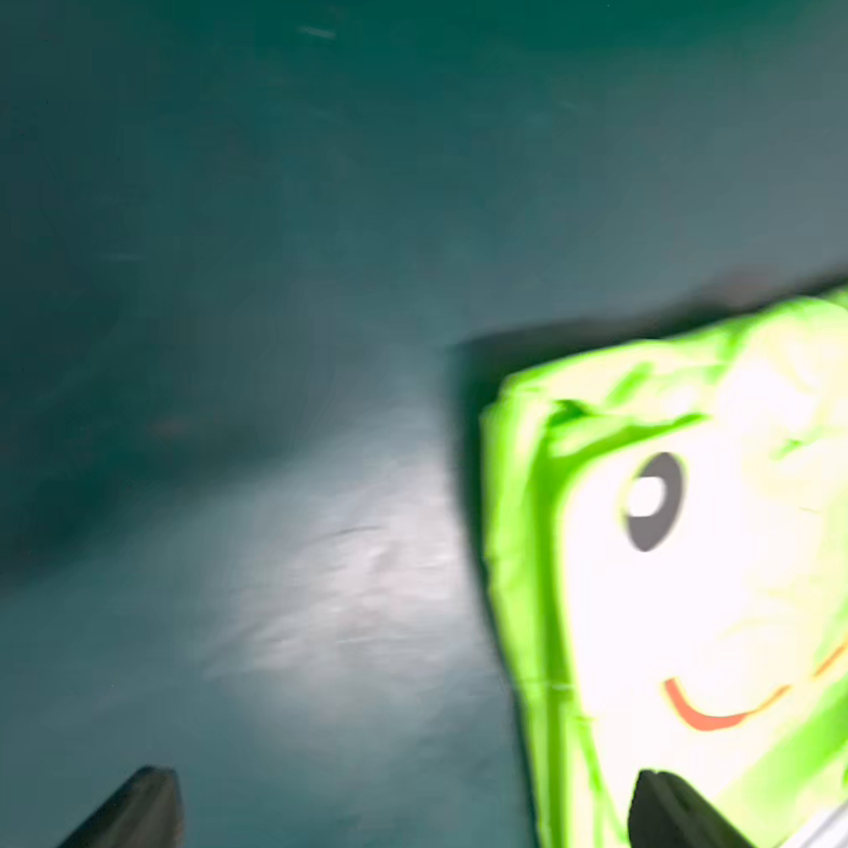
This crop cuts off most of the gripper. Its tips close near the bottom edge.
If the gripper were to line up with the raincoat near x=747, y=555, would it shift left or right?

right

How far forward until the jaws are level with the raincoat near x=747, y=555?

9.7 cm

